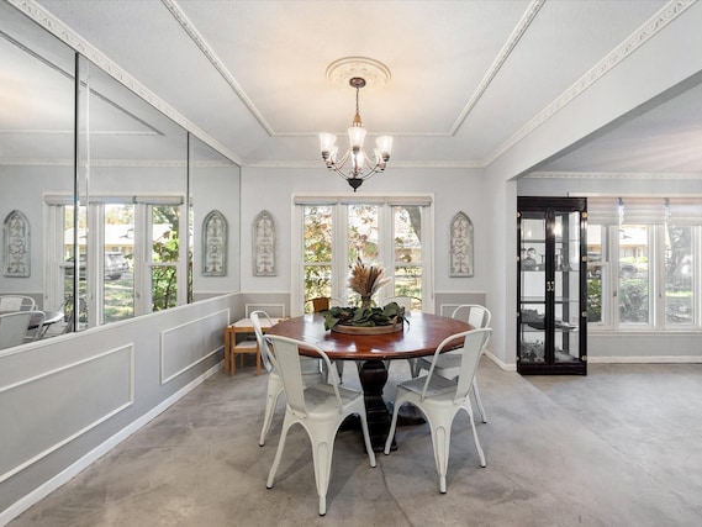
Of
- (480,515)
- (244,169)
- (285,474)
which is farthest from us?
(244,169)

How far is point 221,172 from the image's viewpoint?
424cm

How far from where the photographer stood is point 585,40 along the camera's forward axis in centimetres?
208

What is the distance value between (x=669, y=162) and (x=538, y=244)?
180 centimetres

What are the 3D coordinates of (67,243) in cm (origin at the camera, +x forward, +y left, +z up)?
(216, 175, 12)

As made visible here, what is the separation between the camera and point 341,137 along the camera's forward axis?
3.81 meters

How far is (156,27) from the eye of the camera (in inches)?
81.4

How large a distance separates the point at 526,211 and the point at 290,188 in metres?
2.99

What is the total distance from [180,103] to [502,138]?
3219 mm

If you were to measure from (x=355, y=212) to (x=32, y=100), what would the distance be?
133 inches

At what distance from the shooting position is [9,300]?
184cm

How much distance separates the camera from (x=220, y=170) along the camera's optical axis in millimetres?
4213

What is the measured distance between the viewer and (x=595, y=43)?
6.89 ft

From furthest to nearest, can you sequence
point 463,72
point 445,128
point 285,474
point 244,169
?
point 244,169 > point 445,128 > point 463,72 > point 285,474

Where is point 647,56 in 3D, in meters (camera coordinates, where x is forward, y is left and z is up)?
(1.95, -1.69, 1.18)

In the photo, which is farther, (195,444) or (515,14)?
(195,444)

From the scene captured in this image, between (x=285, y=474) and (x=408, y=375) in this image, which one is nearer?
(x=285, y=474)

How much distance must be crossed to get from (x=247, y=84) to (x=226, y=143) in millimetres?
1386

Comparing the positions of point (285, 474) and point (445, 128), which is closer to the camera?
point (285, 474)

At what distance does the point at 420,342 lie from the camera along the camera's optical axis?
87.2 inches

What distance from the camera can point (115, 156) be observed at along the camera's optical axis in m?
2.61

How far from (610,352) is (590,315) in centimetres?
52

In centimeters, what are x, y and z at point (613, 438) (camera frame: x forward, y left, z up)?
(256, -196, -131)
